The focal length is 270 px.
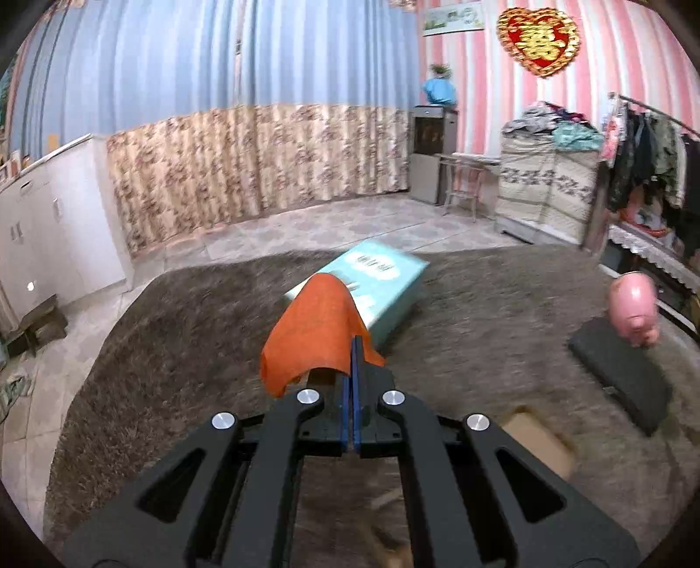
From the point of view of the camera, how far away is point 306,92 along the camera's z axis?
1.839 m

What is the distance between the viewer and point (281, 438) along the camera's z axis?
0.192 feet

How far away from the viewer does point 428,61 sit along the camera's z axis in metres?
2.142

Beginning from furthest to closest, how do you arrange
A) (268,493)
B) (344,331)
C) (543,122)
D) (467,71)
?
(467,71)
(543,122)
(344,331)
(268,493)

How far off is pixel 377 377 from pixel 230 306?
8.11 inches

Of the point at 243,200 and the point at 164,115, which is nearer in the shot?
the point at 164,115

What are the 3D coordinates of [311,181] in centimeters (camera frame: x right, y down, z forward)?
(-33.6, -85.7, 228.4)

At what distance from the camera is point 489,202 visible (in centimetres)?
213.8

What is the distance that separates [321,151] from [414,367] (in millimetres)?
2339

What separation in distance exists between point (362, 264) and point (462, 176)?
2477 mm

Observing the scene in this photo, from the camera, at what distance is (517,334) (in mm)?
222

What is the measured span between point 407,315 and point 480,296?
0.092 m

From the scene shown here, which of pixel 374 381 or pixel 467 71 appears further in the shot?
pixel 467 71

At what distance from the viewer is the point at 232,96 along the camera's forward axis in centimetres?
152.9

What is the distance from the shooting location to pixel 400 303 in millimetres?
216

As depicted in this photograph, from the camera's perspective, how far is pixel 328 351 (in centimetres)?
9.9

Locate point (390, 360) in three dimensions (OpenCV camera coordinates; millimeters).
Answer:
(32, 65, 206)
